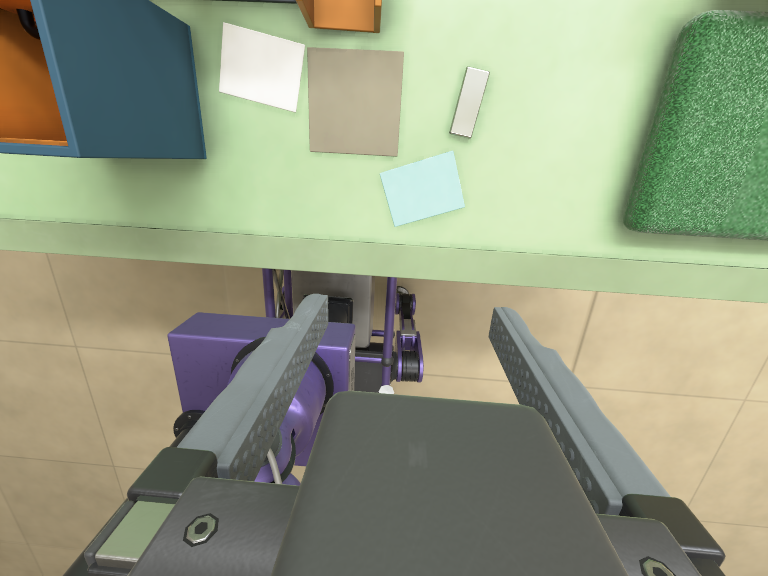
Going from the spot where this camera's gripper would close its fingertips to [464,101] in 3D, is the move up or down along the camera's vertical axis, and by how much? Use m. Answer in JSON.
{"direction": "up", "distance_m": 0.286}

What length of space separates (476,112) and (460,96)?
0.033 metres

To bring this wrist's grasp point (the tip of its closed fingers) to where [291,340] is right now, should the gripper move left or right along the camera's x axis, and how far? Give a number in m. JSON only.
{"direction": "left", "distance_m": 0.046}

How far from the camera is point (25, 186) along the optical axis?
1.911ft

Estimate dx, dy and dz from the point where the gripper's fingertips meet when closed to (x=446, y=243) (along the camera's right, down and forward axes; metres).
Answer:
(0.094, -0.090, 0.406)

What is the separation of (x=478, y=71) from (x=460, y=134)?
83 millimetres

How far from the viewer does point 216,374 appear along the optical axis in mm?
511

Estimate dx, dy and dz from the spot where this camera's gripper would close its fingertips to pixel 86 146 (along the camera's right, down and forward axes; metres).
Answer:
(-0.313, -0.157, 0.172)

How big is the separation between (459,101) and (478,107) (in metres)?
0.029

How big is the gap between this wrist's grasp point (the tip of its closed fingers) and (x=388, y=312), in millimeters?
652

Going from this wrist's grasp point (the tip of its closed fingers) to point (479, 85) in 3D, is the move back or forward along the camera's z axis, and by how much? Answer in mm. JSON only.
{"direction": "forward", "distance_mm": 314}

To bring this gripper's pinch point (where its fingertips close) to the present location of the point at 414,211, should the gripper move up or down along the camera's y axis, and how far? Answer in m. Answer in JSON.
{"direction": "up", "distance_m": 0.140}

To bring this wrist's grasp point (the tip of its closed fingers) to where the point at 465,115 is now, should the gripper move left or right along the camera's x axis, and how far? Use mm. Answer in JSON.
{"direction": "right", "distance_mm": 108}

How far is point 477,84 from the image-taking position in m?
0.482

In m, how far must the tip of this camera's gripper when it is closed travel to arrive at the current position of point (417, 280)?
1.274

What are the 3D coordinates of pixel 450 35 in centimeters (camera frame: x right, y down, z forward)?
(9.3, -35.3, 47.0)

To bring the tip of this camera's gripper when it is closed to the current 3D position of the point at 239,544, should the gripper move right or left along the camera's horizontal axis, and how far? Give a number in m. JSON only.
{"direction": "left", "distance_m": 0.033}

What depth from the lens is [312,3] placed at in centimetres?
44.4

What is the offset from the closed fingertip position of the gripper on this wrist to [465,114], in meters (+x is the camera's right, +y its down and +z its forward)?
(0.108, -0.270, 0.328)

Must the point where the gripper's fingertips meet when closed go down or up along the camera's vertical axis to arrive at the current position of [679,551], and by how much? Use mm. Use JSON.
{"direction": "down", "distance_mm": 26}
